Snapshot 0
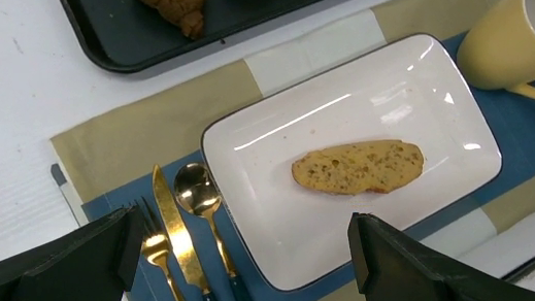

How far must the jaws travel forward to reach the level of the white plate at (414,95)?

8.6 in

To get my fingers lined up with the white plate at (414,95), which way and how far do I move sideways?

Right by 5.9 in

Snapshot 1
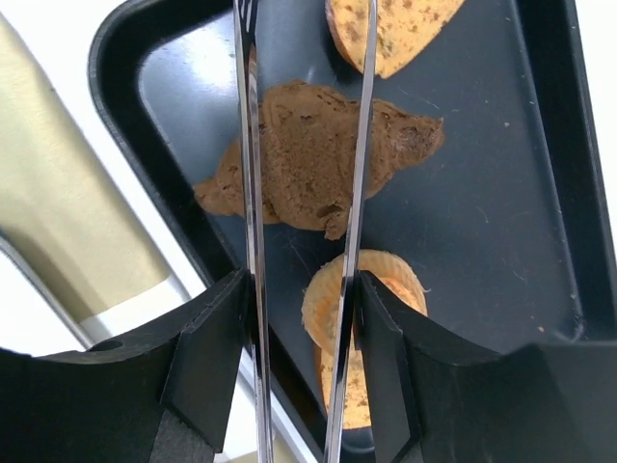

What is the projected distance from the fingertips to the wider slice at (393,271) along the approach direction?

1.0 in

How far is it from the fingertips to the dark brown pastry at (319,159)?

2.1 in

